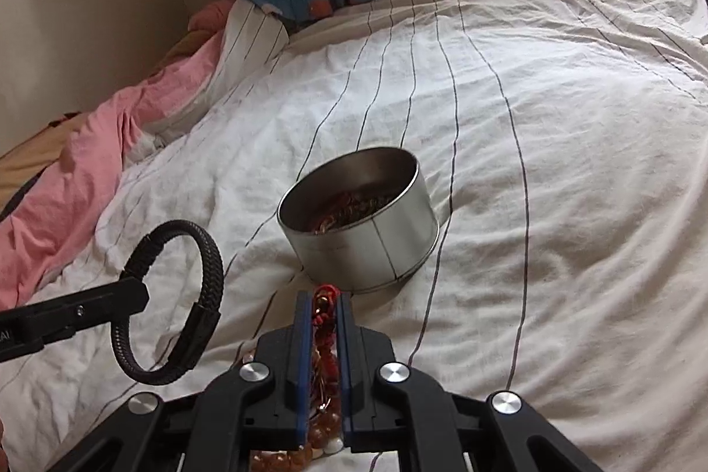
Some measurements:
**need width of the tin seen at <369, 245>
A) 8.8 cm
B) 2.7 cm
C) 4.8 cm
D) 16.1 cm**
A

